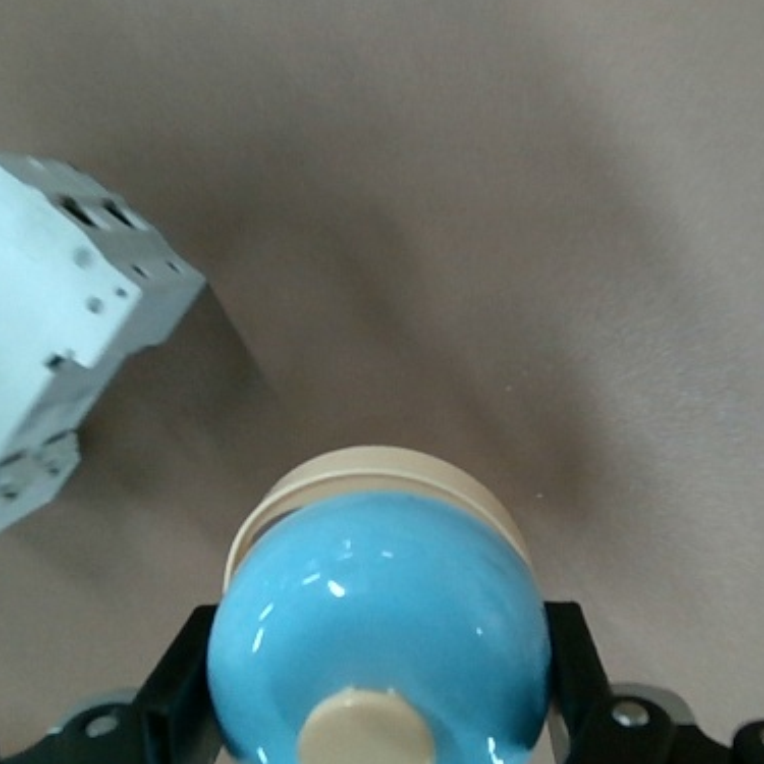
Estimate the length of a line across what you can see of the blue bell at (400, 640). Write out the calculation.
True span ~ 5.5 cm
Endpoints: (210, 640), (549, 640)
Apparent span = 549 - 210 = 339 px
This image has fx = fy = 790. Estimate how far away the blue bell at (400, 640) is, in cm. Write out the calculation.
Distance = focal length * true span / apparent span = 790 * 5.5 / 339 = 12.8 cm
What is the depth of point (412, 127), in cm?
17.8
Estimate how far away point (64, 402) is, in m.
0.173
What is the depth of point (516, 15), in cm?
17.2
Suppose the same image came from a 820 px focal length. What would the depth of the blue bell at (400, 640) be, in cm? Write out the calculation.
Distance = focal length * true span / apparent span = 820 * 5.5 / 339 = 13.3 cm
